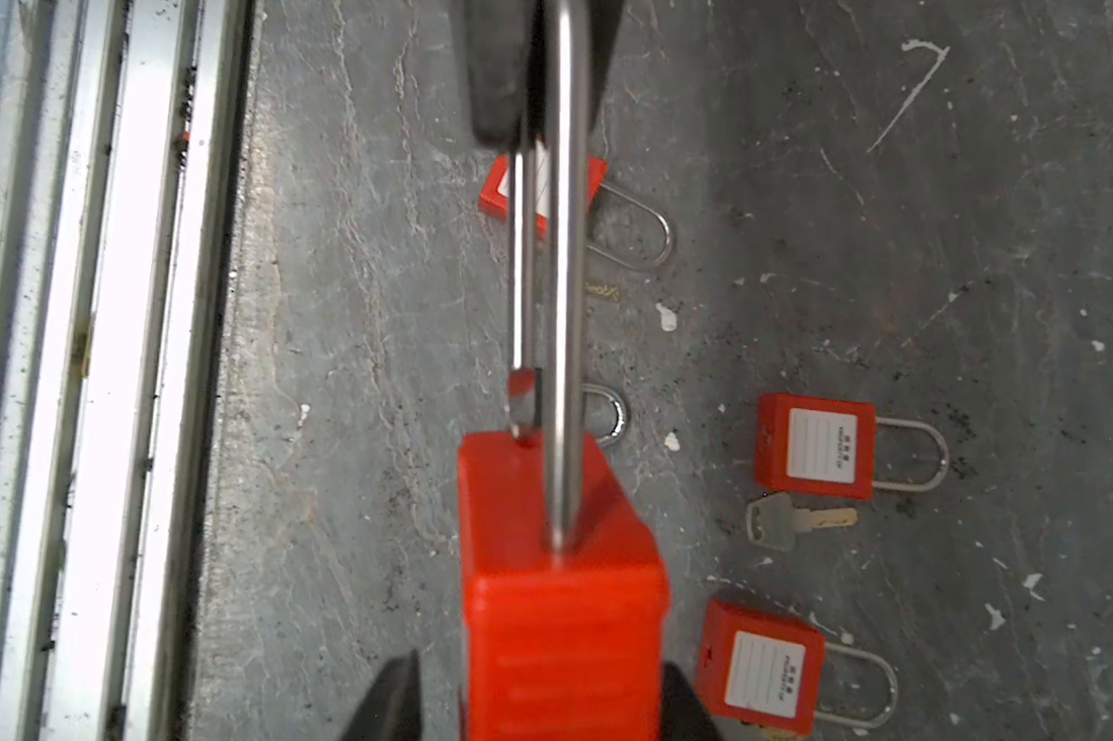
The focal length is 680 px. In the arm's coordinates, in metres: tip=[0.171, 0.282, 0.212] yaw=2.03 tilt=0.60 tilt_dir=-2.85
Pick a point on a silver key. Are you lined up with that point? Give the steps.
Silver key: at (780, 519)
Spot straight below the gripper: (523, 692)
Error right in the picture: about 0.139 m
Error up in the picture: about -0.015 m (measured in the arm's xy plane; from this camera angle, the point appears above the landing spot)
Picture right, in the arm's axes = (cos(yaw), sin(yaw)) = (cos(2.03), sin(2.03)) = (-0.443, 0.896)
Picture up, in the arm's axes = (-sin(yaw), cos(yaw)) = (-0.896, -0.443)
Move = error right * picture right + error up * picture up = 0.139 * (-0.443, 0.896) + (-0.015) * (-0.896, -0.443) = (-0.048, 0.131) m
Target = tip + move = (0.171, 0.282) + (-0.048, 0.131) = (0.123, 0.413) m
Length of the move = sqrt((-0.048)^2 + 0.131^2) = 0.140 m
Lined up (within 0.02 m)? 0.140 >= 0.02, so no
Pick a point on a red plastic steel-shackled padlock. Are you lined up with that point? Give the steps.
Red plastic steel-shackled padlock: at (813, 435)
Spot straight below the gripper: (523, 692)
Error right in the picture: about 0.147 m
Error up in the picture: about 0.021 m
Picture right, in the arm's axes = (cos(yaw), sin(yaw)) = (cos(2.03), sin(2.03)) = (-0.443, 0.896)
Picture up, in the arm's axes = (-sin(yaw), cos(yaw)) = (-0.896, -0.443)
Move = error right * picture right + error up * picture up = 0.147 * (-0.443, 0.896) + 0.021 * (-0.896, -0.443) = (-0.084, 0.122) m
Target = tip + move = (0.171, 0.282) + (-0.084, 0.122) = (0.087, 0.404) m
Length of the move = sqrt((-0.084)^2 + 0.122^2) = 0.148 m
Lined up (within 0.02 m)? 0.148 >= 0.02, so no
